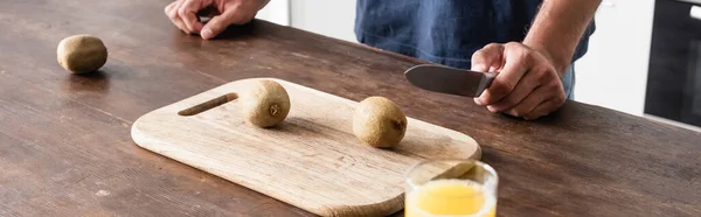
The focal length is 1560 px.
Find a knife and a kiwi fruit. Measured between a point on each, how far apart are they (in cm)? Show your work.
Knife: pixel (450, 79), depth ~ 179.3 cm
Kiwi fruit: pixel (379, 123), depth ~ 169.3 cm
Difference in the image plane ~ 9.7 cm
Depth difference = 179.3 - 169.3 = 10.0 cm
Distance = sqrt(difference in the image plane**2 + depth difference**2) = sqrt(9.7**2 + 10.0**2) = 13.9 cm
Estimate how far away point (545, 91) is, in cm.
183.7
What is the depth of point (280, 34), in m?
2.175
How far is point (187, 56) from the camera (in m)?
2.076
